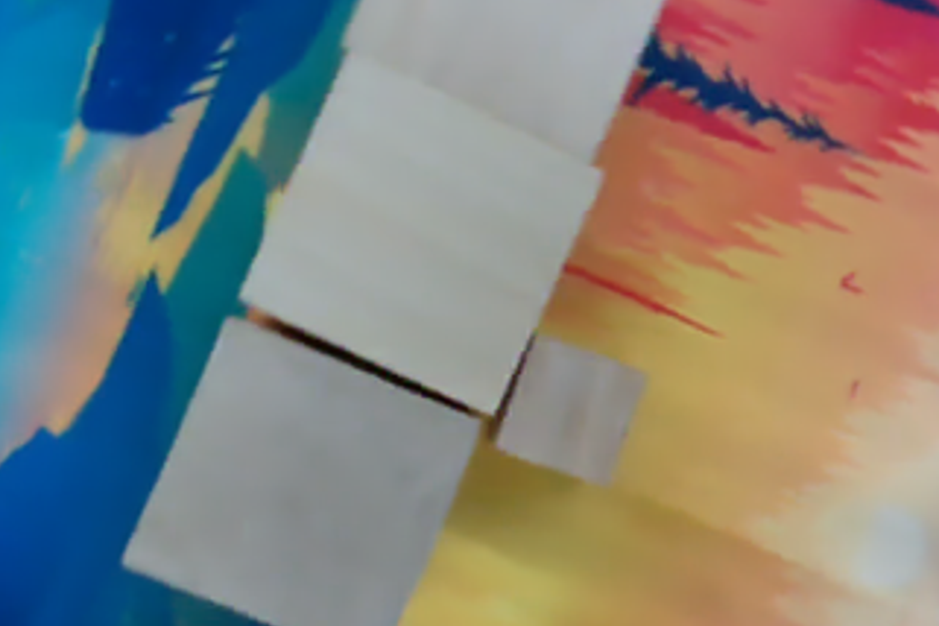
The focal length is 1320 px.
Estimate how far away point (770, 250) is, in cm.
34.6
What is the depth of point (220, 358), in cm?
27.8
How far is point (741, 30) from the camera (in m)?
0.342
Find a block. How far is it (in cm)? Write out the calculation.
Location: (305, 487)
Opposite edges: (177, 439), (432, 549)
Size in pixels = √((432 - 177)² + (549 - 439)²) = 278 px
Real size ≈ 5.9 cm
Distance = focal length · real size / size in pixels = 1320 · 5.9 / 278 = 28.0 cm
